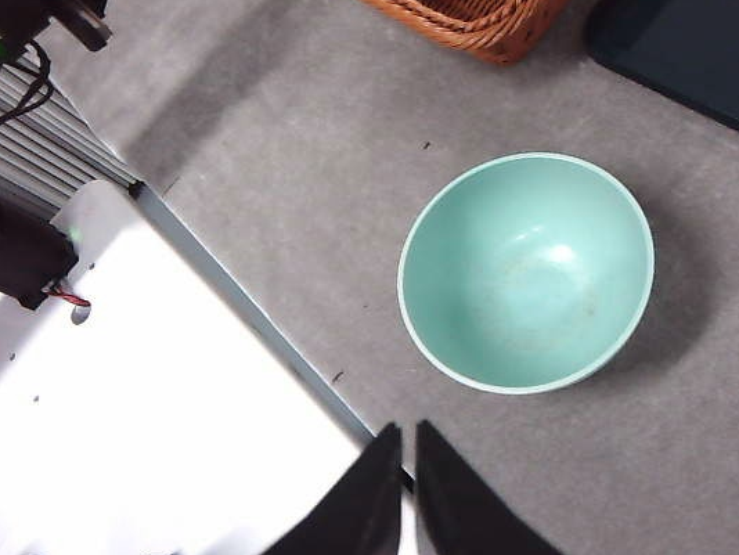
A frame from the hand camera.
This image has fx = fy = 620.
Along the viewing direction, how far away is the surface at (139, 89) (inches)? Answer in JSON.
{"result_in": 21.6}
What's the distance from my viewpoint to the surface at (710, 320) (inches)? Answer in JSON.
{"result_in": 11.5}
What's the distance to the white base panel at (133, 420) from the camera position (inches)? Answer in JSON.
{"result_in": 16.6}
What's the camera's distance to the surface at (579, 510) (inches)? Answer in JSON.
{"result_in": 11.3}
